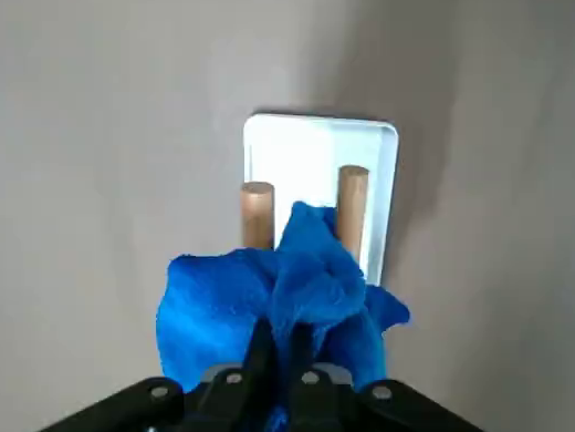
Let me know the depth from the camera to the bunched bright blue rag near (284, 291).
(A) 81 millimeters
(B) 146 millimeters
B
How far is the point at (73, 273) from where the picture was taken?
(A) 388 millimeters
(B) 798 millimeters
A
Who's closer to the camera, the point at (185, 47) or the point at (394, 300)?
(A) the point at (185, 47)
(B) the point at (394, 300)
B
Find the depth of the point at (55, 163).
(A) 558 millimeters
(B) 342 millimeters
B
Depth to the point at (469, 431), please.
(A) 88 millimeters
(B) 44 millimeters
A
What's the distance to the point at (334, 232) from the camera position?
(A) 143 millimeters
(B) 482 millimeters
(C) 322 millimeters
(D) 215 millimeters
D
